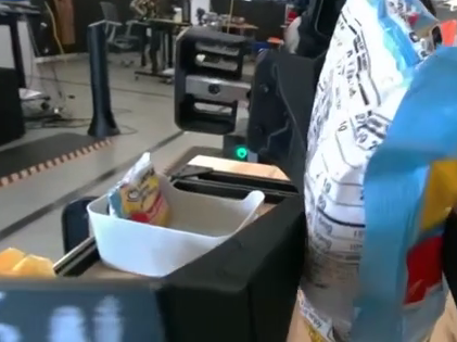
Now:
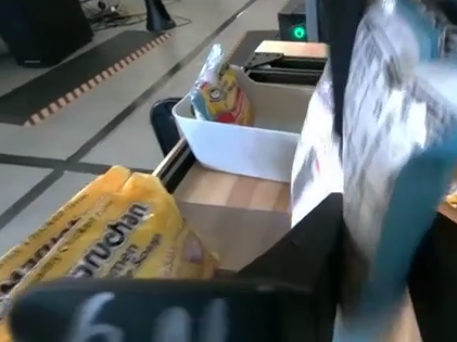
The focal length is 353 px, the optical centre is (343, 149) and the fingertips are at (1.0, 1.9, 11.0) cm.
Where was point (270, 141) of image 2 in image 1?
[177, 241]
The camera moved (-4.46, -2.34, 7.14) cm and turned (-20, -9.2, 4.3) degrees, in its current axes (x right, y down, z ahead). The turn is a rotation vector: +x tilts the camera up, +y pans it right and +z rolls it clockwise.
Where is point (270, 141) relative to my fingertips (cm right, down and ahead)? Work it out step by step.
Match in image 1: (177, 241)
Lens distortion: small, but the shift is too small to rely on once the turn is undone
Estimated depth ≈ 36.1 cm
Right of the camera = (x - centre x) * depth / focal length = (270 - 343) * 36.1 / 353 = -7.5 cm
Down from the camera = (y - centre y) * depth / focal length = (141 - 149) * 36.1 / 353 = -0.8 cm
From the fingertips = (right, down, depth) - fingertips = (-7.5, -0.8, 36.1) - (1.0, 1.9, 11.0) = (-8.5, -2.7, 25.1) cm
Between the fingers? no
